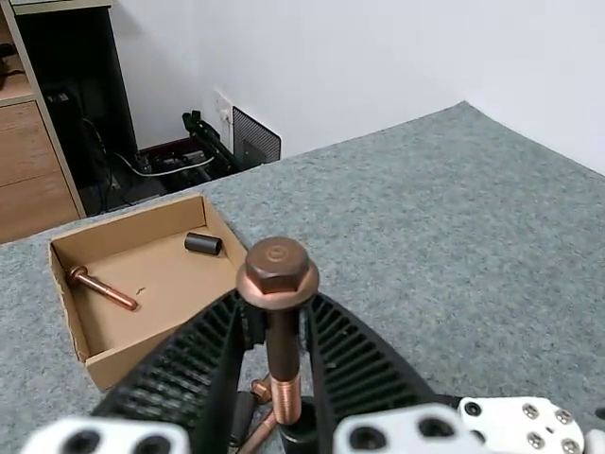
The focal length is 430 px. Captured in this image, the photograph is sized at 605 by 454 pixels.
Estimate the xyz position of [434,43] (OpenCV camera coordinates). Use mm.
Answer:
(262, -325, 790)

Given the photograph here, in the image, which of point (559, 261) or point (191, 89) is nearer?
point (559, 261)

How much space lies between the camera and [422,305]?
0.406 meters

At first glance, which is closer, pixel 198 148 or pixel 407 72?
pixel 407 72

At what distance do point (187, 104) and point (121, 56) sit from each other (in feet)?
1.050

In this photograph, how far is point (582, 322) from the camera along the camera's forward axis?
1.252 ft

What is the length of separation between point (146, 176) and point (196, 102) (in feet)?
1.292

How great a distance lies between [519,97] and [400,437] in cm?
73.8

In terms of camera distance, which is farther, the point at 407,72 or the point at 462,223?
the point at 407,72

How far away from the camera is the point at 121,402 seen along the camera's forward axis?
8.2 cm

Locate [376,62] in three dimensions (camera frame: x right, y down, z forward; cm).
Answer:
(18.6, -34.3, 93.6)

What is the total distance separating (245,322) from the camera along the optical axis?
0.118m

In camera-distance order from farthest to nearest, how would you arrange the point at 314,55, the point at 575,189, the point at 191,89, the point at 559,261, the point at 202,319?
the point at 191,89 > the point at 314,55 > the point at 575,189 > the point at 559,261 > the point at 202,319

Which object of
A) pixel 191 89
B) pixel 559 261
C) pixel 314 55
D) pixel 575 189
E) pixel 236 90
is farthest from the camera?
pixel 191 89

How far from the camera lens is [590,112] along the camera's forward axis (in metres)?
0.599

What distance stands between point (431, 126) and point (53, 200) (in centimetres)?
108.2

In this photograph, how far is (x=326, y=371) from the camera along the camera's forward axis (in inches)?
3.73

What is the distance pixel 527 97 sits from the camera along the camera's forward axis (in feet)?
2.199

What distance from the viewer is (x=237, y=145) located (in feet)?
5.666

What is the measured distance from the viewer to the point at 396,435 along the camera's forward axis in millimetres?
71

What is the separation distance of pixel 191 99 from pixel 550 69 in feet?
4.940

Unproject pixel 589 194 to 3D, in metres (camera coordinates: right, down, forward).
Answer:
(0.364, -0.032, 0.525)

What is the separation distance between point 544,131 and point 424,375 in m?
0.496
